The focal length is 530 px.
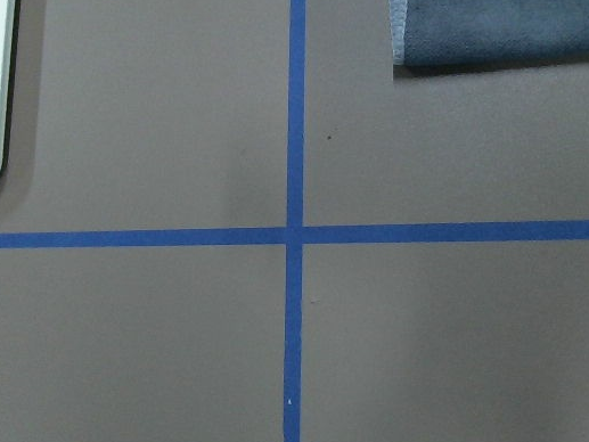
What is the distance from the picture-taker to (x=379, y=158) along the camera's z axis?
0.972 feet

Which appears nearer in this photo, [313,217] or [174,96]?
[313,217]

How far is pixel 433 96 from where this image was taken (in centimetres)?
29.0

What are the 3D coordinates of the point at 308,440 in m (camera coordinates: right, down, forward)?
(0.008, 0.121, 0.295)

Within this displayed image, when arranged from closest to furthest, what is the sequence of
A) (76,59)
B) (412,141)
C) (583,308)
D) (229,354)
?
(583,308) → (412,141) → (229,354) → (76,59)

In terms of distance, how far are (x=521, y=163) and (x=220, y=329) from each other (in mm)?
194

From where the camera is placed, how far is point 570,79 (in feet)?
0.887

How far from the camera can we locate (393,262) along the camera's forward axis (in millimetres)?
289

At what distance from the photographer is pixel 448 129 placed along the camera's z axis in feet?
0.940

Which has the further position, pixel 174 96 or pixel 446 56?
pixel 174 96

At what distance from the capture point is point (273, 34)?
322 mm

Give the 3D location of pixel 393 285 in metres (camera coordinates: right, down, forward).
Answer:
(0.054, 0.035, 0.288)

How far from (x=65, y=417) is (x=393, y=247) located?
0.230 m

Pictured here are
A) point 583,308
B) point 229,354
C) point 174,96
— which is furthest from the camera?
point 174,96

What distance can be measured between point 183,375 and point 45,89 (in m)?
0.217

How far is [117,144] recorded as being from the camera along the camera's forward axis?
34.8cm

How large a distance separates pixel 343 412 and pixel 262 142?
0.161 m

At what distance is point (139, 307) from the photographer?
13.08 inches

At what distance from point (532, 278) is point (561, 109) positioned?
0.090 metres

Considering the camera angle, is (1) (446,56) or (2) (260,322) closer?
(1) (446,56)

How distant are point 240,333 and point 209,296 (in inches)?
1.15

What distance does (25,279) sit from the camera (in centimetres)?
35.9

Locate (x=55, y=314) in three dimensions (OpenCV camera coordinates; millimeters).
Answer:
(-154, 60, 349)
